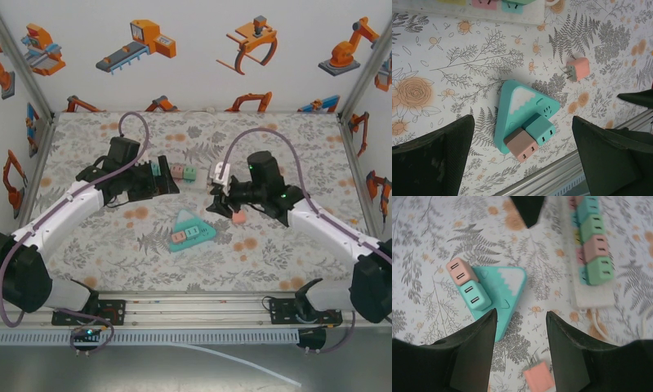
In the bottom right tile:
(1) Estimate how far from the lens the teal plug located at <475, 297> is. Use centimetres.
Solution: 22.7 cm
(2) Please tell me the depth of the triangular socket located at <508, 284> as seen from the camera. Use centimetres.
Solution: 27.3 cm
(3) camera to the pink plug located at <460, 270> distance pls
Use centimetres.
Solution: 23.4 cm
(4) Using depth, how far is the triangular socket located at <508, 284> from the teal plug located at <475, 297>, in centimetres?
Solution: 6.6 cm
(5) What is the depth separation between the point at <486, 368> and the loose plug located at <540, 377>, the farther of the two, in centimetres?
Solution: 15.2 cm
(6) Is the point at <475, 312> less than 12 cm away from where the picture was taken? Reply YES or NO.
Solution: NO
